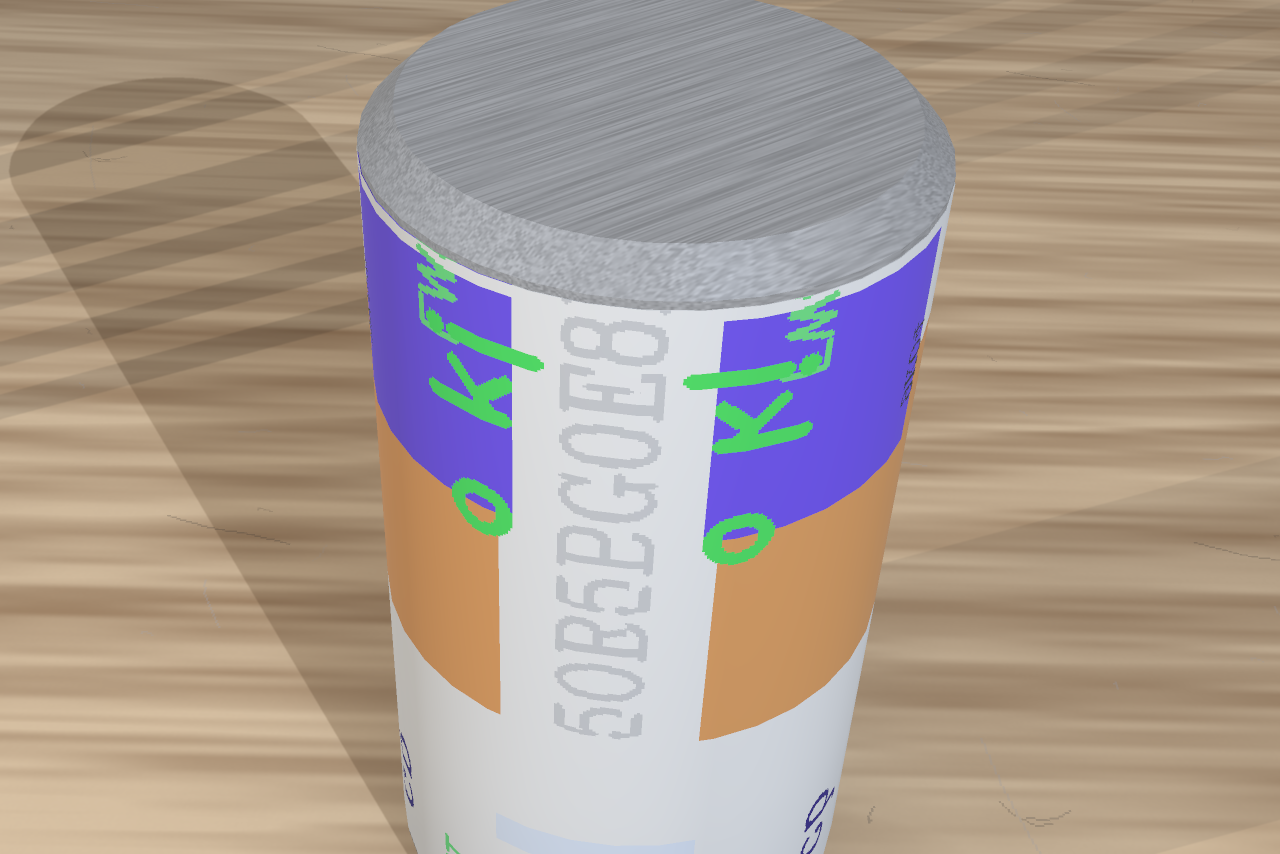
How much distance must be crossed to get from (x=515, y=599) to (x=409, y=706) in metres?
0.04

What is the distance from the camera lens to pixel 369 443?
31.9 centimetres

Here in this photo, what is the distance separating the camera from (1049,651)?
28.4 cm

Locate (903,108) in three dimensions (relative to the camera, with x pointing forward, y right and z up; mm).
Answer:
(179, 29, 35)

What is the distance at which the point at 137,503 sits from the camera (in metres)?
0.30

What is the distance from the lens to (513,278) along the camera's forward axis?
15.7 centimetres

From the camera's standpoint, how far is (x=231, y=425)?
1.055 ft

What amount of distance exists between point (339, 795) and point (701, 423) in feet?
0.39

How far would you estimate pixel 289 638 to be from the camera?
278 mm

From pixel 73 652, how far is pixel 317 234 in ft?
0.44

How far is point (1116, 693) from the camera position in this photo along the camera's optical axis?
0.909ft

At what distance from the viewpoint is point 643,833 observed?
0.21 meters

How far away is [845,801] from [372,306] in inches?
4.78

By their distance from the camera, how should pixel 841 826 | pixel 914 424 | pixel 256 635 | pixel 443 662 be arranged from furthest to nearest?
pixel 914 424, pixel 256 635, pixel 841 826, pixel 443 662

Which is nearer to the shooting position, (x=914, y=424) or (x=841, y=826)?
(x=841, y=826)

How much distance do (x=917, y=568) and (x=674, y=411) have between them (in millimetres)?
146

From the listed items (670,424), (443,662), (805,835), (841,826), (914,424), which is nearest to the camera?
(670,424)

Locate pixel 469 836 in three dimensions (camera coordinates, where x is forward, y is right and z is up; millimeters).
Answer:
(219, -23, -55)

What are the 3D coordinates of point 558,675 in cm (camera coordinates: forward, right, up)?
(19.0, -1.0, -2.9)

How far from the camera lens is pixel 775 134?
173mm

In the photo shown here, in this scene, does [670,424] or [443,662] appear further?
[443,662]

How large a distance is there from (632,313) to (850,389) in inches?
1.11

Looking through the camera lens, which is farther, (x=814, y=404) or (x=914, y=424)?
(x=914, y=424)
